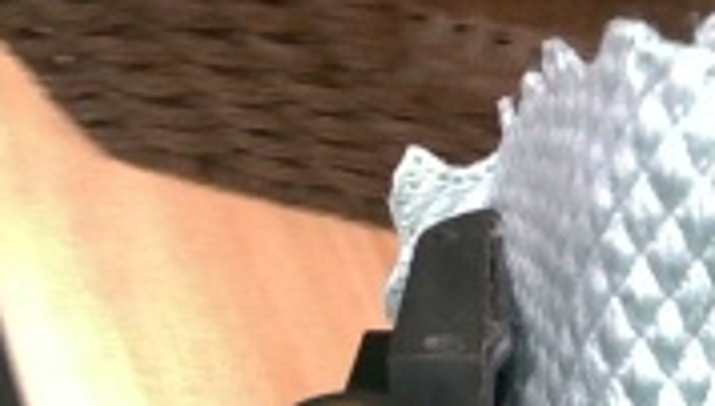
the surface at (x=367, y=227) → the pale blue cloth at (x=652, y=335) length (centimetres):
16.0
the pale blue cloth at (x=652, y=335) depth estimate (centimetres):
6.5
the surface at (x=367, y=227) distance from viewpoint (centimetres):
22.3
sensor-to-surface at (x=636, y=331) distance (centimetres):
6.5
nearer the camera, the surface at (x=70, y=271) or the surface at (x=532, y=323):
surface at (x=532, y=323)
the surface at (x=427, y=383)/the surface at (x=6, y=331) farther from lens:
surface at (x=6, y=331)
